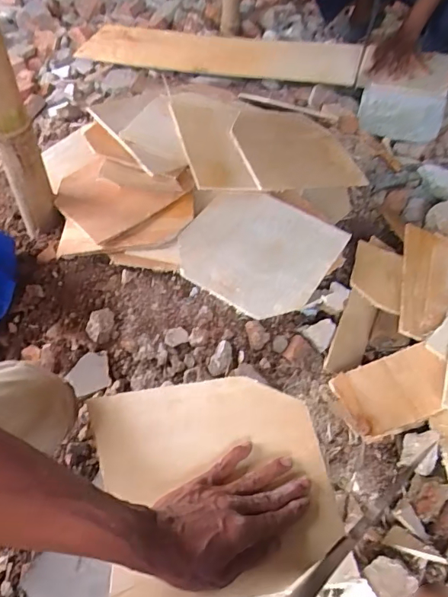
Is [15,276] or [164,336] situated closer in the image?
[164,336]

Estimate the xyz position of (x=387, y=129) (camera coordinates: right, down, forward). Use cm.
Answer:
(38.3, -39.6, 108.4)

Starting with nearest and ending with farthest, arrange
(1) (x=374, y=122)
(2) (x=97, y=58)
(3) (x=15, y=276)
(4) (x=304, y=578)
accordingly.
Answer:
1. (4) (x=304, y=578)
2. (3) (x=15, y=276)
3. (1) (x=374, y=122)
4. (2) (x=97, y=58)

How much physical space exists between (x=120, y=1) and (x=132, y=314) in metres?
1.48

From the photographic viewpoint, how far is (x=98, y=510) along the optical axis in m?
0.36

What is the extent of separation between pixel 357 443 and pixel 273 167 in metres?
0.48

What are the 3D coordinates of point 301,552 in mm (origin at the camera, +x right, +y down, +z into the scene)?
(73, 240, 437)

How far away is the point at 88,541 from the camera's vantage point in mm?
348

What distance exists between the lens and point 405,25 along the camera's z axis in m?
1.11

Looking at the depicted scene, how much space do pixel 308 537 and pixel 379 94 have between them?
38.78 inches

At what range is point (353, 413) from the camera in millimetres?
626

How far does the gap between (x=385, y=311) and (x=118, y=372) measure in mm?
411

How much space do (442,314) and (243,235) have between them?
32.3cm

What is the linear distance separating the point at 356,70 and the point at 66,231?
0.82 metres

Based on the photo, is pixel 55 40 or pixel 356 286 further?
pixel 55 40

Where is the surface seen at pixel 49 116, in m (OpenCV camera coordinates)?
(-0.447, -0.468, 1.187)

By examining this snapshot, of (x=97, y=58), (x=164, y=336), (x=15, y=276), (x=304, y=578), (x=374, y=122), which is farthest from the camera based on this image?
(x=97, y=58)

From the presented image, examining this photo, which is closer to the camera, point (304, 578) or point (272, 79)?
point (304, 578)

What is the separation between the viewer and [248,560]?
0.42 meters

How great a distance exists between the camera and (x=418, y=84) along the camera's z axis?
1075 mm

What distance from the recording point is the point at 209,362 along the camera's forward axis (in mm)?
668

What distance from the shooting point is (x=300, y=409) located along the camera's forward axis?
52.6 cm

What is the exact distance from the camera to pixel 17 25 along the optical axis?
151.4cm
